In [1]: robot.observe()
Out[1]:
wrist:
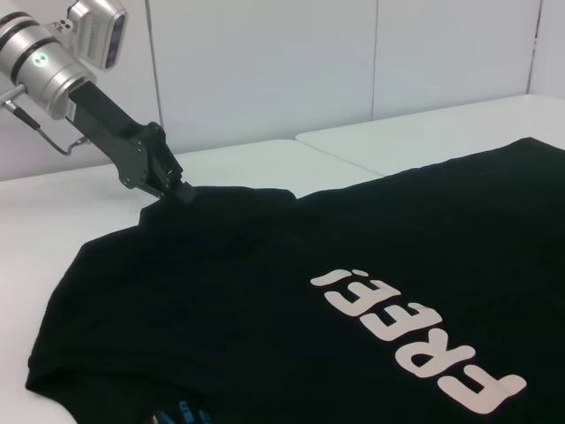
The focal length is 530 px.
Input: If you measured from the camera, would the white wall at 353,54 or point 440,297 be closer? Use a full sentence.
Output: Of the white wall at 353,54 and point 440,297, the camera is closer to point 440,297.
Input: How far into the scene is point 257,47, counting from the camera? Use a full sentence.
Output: The scene depth at point 257,47 is 82.2 cm.
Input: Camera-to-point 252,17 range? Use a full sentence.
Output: The distance between the lens and point 252,17 is 80.1 cm.
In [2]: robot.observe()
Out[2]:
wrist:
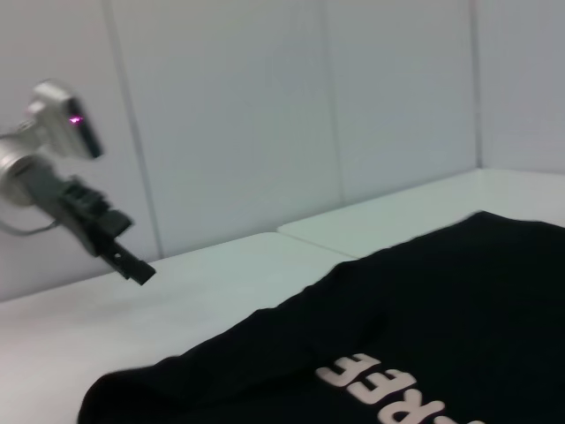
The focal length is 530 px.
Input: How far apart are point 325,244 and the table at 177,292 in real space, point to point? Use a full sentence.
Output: The Euclidean distance from point 325,244 to the table at 177,292 measures 25.2 cm.
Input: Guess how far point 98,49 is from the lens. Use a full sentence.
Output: Looking through the camera, point 98,49 is about 78.8 cm away.
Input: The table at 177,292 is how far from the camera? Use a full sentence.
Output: The table at 177,292 appears at a camera distance of 72.6 cm.
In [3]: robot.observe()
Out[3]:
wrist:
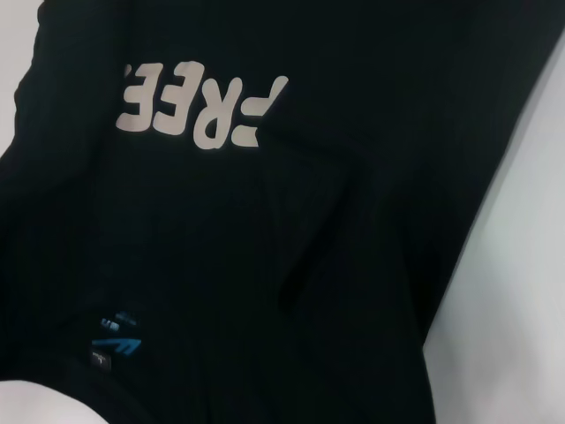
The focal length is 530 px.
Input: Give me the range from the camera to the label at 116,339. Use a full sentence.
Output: Looking through the camera, the label at 116,339 is about 35.2 cm away.
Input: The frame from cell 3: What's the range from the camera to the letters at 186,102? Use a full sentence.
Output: Measured from the camera, the letters at 186,102 are 37.7 cm away.
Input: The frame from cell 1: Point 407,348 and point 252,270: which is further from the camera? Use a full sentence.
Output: Given point 407,348 and point 252,270, the farther one from the lens is point 252,270.
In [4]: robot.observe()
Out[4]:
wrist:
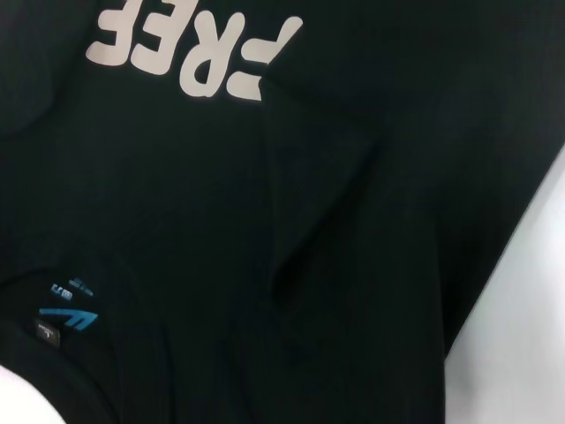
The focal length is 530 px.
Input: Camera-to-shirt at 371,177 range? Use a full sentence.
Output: The range from the camera to the shirt at 371,177 is 24.0 cm.
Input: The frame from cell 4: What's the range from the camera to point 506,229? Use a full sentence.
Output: Point 506,229 appears at a camera distance of 21.1 cm.
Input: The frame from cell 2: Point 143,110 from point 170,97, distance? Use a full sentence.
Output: As the crow flies, point 143,110 to point 170,97 is 4.9 cm.
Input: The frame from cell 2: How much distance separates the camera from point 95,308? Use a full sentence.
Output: The distance from the camera to point 95,308 is 70.7 cm.
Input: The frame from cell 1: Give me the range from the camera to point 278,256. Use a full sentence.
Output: Point 278,256 lies at roughly 47.1 cm from the camera.
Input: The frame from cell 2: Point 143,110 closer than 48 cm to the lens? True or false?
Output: false
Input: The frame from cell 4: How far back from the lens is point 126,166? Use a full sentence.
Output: The distance from the camera to point 126,166 is 30.9 cm.
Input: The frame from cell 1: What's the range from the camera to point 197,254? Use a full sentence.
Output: The image puts point 197,254 at a depth of 47.0 cm.
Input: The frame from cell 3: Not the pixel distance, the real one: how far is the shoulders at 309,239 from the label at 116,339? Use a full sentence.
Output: From the shoulders at 309,239 to the label at 116,339 it is 15.3 cm.
